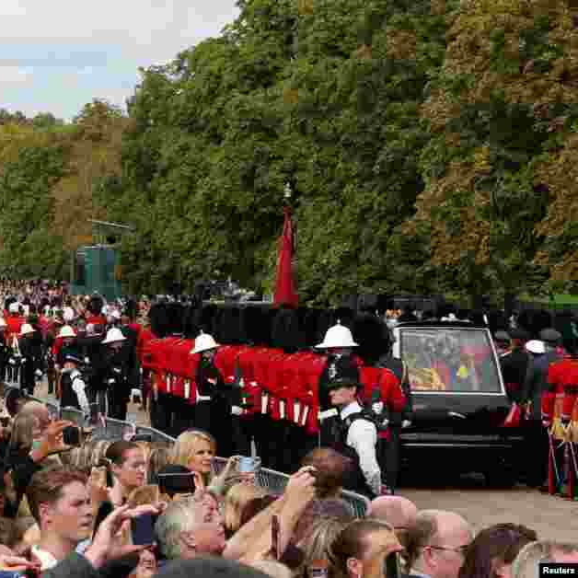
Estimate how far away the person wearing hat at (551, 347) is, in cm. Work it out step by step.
Opposite edges: (546, 327), (559, 360)
True size ≈ 37.2 cm
Apparent size = sqrt((559 - 546)^2 + (360 - 327)^2) = 35 px
Focal length ≈ 1990 px
Distance = focal length * true size / apparent size = 1990 * 37.2 / 35 = 2115.1 cm
